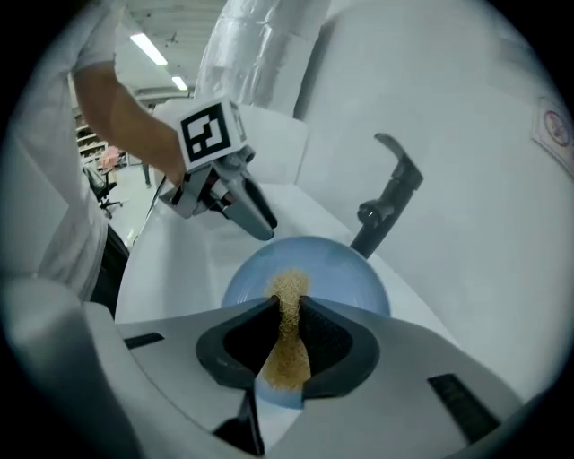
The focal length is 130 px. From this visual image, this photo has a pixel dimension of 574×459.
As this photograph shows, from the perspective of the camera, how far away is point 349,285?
7.34 inches

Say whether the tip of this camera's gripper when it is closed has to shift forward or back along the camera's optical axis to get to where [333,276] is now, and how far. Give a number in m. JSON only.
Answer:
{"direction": "forward", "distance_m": 0.098}

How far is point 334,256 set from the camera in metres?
0.213

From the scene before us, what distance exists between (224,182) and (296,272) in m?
0.129

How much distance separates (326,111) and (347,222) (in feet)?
1.234

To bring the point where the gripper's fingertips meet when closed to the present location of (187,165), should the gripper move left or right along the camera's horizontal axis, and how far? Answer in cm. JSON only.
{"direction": "left", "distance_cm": 10.6}

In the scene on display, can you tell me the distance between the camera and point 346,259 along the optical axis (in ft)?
0.657

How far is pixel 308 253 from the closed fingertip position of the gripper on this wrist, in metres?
0.129

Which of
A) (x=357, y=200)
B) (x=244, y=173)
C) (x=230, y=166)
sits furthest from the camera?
(x=357, y=200)

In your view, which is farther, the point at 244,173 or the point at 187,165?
the point at 244,173

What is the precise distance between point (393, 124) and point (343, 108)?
0.564ft

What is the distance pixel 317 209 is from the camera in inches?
14.60

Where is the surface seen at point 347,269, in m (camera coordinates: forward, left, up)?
(0.197, -0.091, -0.061)

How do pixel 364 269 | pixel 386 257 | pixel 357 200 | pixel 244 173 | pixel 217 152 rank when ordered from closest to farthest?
pixel 217 152 < pixel 364 269 < pixel 244 173 < pixel 386 257 < pixel 357 200

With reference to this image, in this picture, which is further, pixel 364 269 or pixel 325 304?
pixel 364 269

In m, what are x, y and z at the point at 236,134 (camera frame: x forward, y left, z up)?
(0.117, 0.054, 0.097)

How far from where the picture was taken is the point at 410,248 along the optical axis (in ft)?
0.719

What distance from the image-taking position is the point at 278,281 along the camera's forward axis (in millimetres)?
114

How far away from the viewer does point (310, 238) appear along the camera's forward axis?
0.739ft

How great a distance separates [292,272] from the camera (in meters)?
0.117

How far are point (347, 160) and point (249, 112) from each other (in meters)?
0.332

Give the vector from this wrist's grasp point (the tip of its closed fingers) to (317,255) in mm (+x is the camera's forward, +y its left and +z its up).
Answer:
(118, -55, 9)

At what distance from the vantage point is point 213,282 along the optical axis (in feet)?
0.816

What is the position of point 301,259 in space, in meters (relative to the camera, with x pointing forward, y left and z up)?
(0.229, -0.022, -0.051)

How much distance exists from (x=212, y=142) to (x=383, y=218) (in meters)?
0.191

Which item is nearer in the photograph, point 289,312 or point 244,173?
point 289,312

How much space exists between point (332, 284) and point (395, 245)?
0.174m
